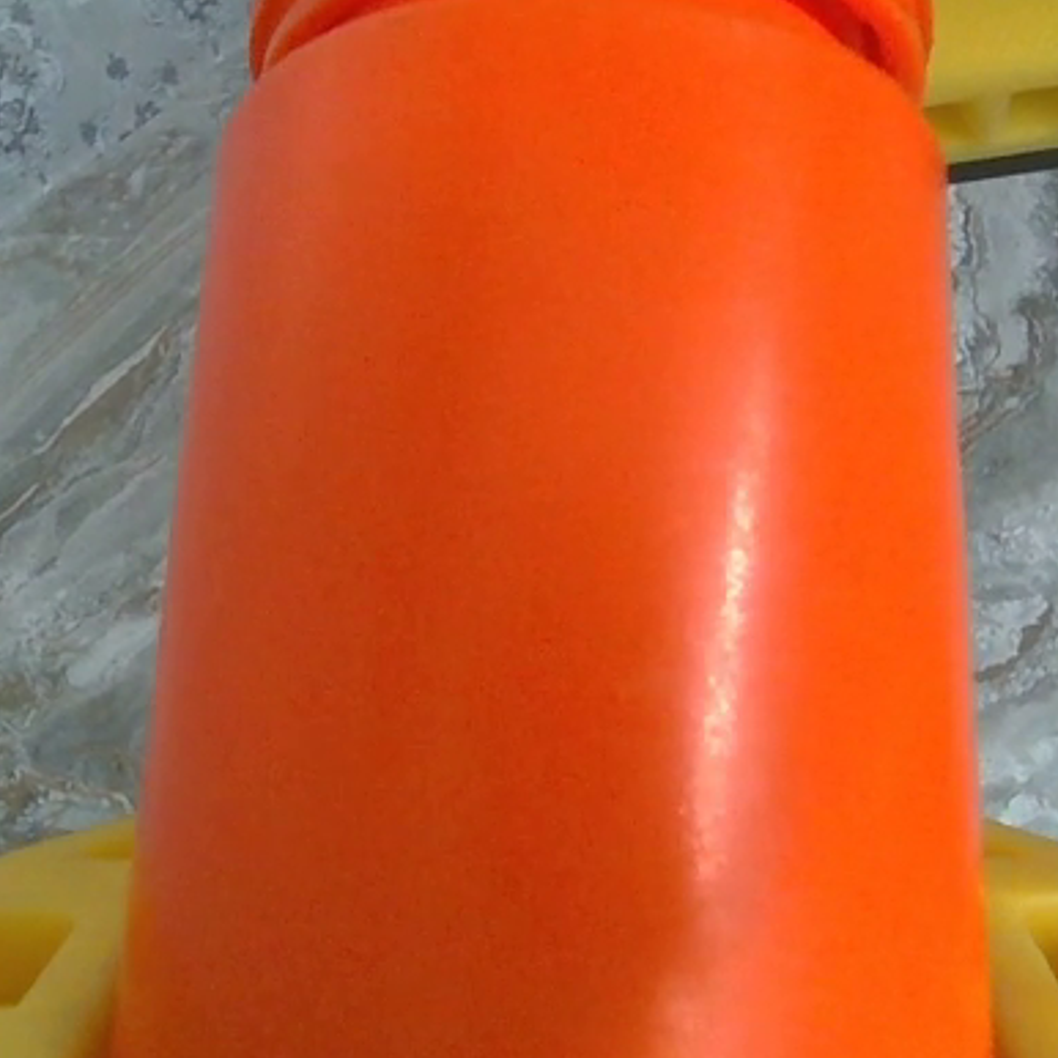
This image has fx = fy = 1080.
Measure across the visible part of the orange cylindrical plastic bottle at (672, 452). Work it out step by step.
Real size ≈ 4.6 cm
Edge pixels: (185, 452), (955, 452)
Apparent size = 955 − 185 = 770 px
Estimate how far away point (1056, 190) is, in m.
0.42
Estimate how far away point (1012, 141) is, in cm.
11.9
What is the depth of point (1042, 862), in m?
0.07
